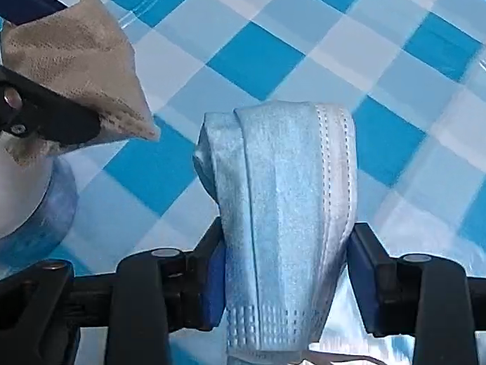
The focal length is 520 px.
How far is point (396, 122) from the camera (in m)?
0.379
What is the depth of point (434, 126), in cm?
38.0
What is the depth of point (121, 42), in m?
0.188
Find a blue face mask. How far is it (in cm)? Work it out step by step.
Pixel: (274, 164)
Opposite edges: (270, 103), (289, 363)
Size in the image = √((289 - 270)² + (363 - 103)²) = 261 px
Actual size ≈ 7.4 cm
Distance = focal length × actual size / size in the image = 520 × 7.4 / 261 = 14.7 cm
